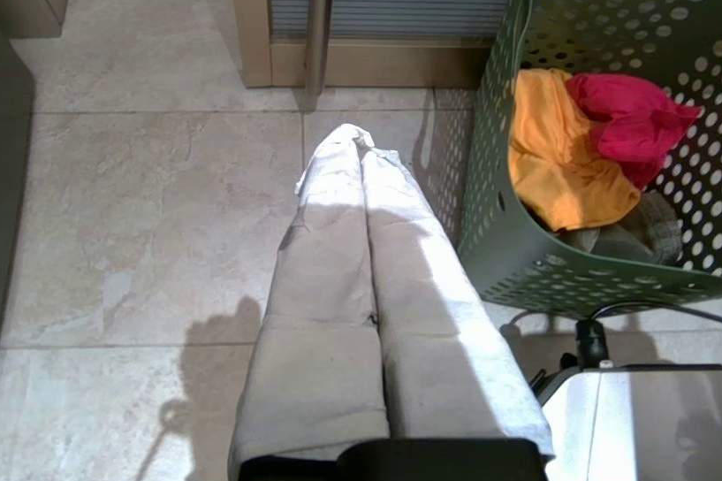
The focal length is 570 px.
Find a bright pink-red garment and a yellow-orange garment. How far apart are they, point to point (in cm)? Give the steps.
Bright pink-red garment: at (637, 133), depth ≈ 66.2 cm
Yellow-orange garment: at (574, 188), depth ≈ 67.5 cm
Difference in the image plane ≈ 9.5 cm
Depth difference = 67.5 - 66.2 = 1.3 cm
Total distance = sqrt(difference in the image plane^2 + depth difference^2) = sqrt(9.5^2 + 1.3^2) = 9.6 cm
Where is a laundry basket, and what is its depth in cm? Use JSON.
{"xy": [665, 7], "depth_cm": 65.6}
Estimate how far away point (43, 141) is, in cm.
83.4
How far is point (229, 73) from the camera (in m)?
0.88
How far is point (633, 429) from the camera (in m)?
0.46
